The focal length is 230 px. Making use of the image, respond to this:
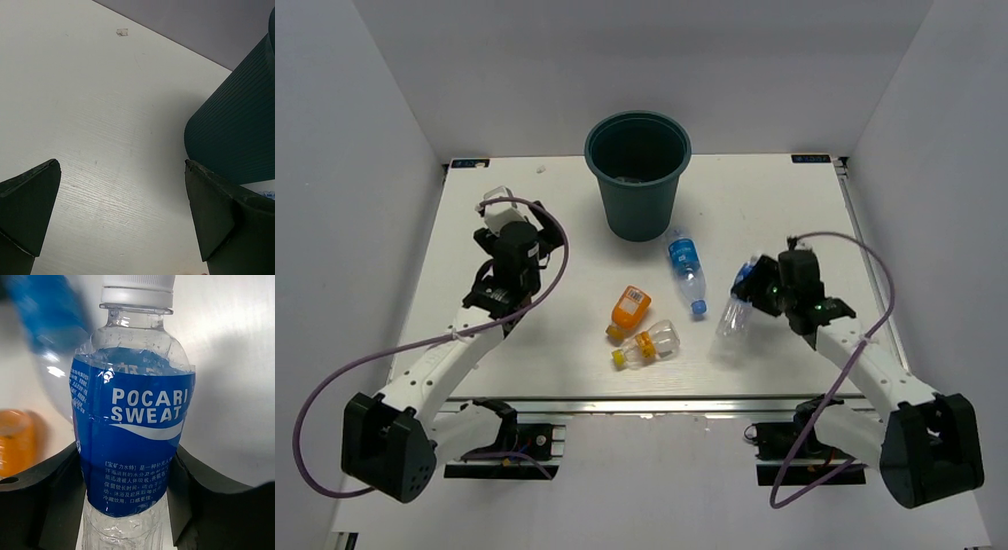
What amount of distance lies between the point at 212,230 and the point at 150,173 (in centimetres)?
29.0

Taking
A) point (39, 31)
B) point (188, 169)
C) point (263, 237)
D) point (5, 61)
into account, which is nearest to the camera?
point (263, 237)

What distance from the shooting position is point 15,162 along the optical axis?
0.33 metres

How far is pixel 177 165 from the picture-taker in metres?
0.41

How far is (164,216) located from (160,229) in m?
0.02

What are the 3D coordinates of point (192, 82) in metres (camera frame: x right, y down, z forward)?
(0.124, -0.124, 0.509)

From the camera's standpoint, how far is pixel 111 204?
0.35 meters

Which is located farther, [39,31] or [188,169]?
[39,31]

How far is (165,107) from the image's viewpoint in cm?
45.6

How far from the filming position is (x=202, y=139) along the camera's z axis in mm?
379

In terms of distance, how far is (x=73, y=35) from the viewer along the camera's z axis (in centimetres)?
45.2

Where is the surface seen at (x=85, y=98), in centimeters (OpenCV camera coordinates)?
(-9.4, -7.1, 40.6)

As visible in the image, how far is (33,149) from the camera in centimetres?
34.1

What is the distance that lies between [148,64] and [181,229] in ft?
1.10

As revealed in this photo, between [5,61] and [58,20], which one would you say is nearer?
[5,61]

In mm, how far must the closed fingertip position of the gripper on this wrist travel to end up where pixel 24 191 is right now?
65

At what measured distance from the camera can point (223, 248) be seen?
0.291 feet

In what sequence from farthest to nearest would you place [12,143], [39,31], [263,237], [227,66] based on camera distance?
[227,66], [39,31], [12,143], [263,237]

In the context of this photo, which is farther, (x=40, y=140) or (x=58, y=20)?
(x=58, y=20)

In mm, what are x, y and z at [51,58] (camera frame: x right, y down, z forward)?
(-161, -147, 415)

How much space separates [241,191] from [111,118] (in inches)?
13.02

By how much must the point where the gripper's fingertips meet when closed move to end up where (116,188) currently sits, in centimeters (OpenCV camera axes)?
(-2.4, 6.4, 21.0)

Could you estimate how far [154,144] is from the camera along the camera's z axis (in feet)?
1.36

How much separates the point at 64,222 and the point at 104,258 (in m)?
0.08

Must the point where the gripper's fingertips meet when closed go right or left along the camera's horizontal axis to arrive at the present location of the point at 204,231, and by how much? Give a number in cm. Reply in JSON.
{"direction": "right", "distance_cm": 4.3}

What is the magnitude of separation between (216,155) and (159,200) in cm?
11.8

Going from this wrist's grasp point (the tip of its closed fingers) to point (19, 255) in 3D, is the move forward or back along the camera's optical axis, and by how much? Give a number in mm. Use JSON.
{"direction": "back", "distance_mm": 55}
